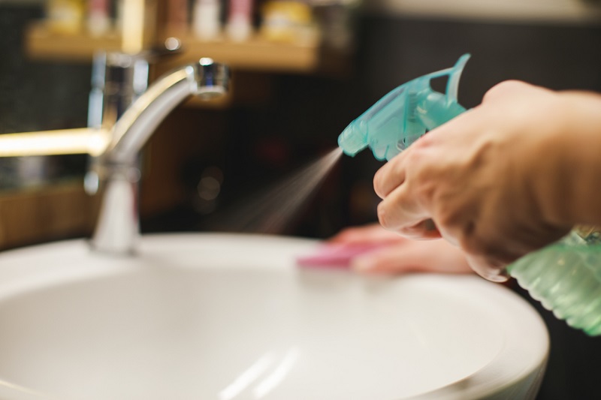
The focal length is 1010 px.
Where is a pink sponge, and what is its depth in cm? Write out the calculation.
Position in the image: (336, 254)
Edges: (297, 263), (382, 245)
Apparent size = √((382 − 297)² + (263 − 245)²) = 87 px
True size ≈ 8.1 cm
Depth = focal length × true size / apparent size = 1010 × 8.1 / 87 = 94.0 cm
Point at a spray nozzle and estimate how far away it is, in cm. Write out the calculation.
Position in the image: (404, 115)
Edges: (344, 151), (469, 57)
Apparent size = √((469 − 344)² + (151 − 57)²) = 156 px
True size ≈ 10.8 cm
Depth = focal length × true size / apparent size = 1010 × 10.8 / 156 = 69.9 cm
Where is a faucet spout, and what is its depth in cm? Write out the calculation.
Position in the image: (131, 142)
Edges: (91, 245), (200, 58)
Apparent size = √((200 − 91)² + (245 − 58)²) = 216 px
True size ≈ 19.3 cm
Depth = focal length × true size / apparent size = 1010 × 19.3 / 216 = 90.2 cm
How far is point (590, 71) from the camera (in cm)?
133.5
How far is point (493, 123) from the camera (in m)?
0.62
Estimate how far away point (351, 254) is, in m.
0.95
